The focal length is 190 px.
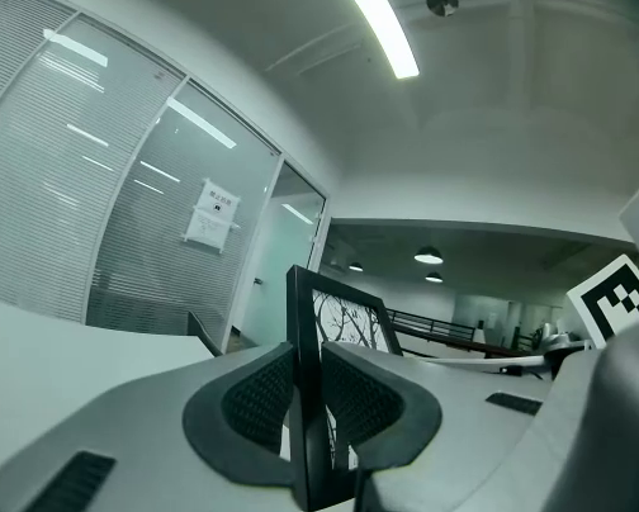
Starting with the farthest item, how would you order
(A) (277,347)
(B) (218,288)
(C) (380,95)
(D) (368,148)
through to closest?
1. (D) (368,148)
2. (C) (380,95)
3. (B) (218,288)
4. (A) (277,347)

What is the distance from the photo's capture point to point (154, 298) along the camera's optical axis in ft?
3.68

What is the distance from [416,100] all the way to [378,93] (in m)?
0.50

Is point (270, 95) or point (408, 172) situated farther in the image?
point (408, 172)

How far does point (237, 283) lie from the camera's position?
1700 millimetres

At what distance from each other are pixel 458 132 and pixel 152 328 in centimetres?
380.3

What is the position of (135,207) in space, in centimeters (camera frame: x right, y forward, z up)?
(-123.9, 94.6, 33.4)

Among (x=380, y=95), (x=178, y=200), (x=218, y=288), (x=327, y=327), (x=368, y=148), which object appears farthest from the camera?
(x=368, y=148)

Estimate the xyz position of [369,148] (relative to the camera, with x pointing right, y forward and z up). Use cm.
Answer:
(77.7, 265.8, 162.2)

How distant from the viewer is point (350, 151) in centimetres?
285.3

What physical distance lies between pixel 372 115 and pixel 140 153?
282.9cm

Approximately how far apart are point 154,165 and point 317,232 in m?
2.02

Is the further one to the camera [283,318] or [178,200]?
[283,318]

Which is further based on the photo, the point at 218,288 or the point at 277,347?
the point at 218,288

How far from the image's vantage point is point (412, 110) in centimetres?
206.3

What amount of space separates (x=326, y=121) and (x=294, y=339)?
2.96 m

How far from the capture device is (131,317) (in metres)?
0.99

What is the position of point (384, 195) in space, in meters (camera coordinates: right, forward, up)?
(0.854, 2.381, 0.780)

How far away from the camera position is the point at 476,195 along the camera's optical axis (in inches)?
67.79

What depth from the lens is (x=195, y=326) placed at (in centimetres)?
102.5

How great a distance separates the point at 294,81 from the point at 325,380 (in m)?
2.77

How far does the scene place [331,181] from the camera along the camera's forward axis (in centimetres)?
266.0

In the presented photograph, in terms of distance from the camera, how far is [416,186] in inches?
84.80
